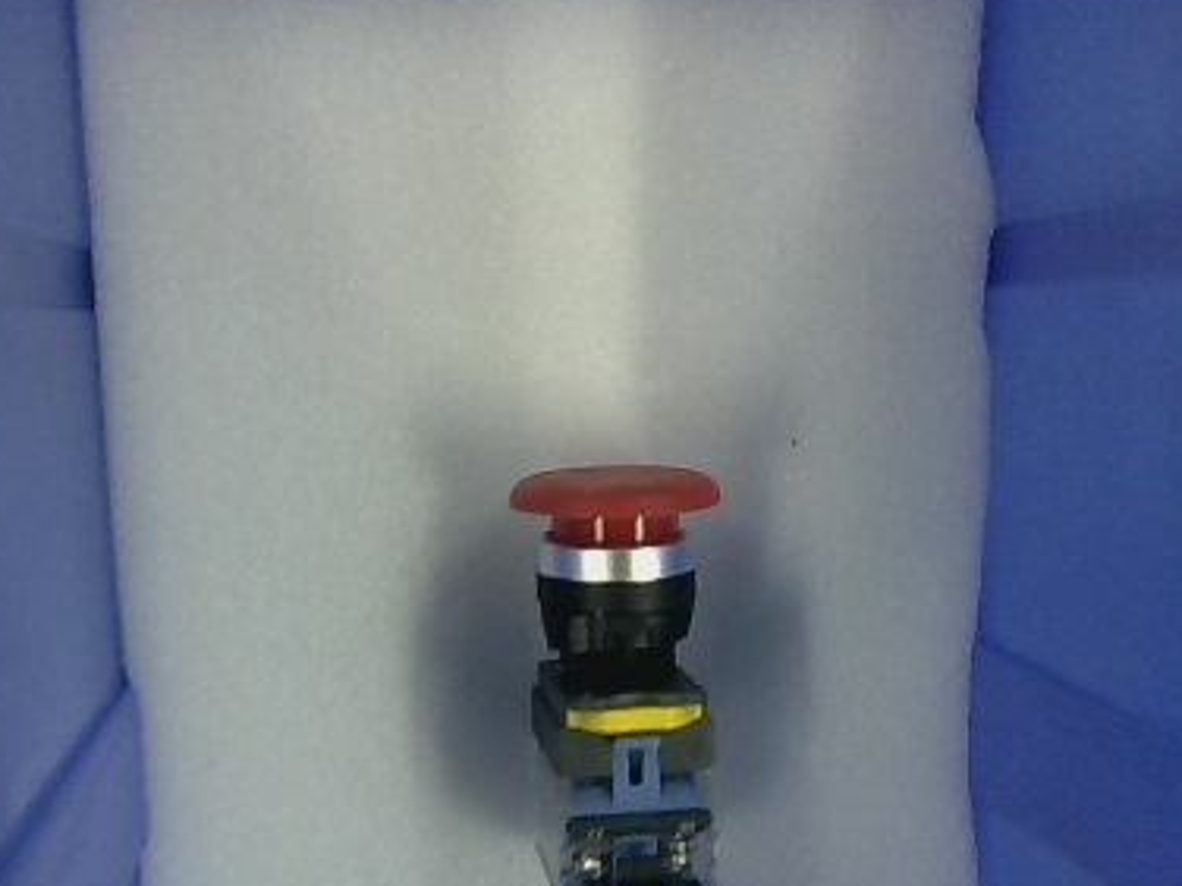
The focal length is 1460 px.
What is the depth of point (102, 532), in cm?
28.1
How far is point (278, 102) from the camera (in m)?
0.280
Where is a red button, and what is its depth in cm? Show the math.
Pixel: (605, 507)
Endpoints: (513, 505), (708, 505)
Size in pixels = 708 - 513 = 195 px
Physical size ≈ 3.6 cm
Depth = focal length * physical size / size in pixels = 1460 * 3.6 / 195 = 27.0 cm
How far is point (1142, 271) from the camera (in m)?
0.246
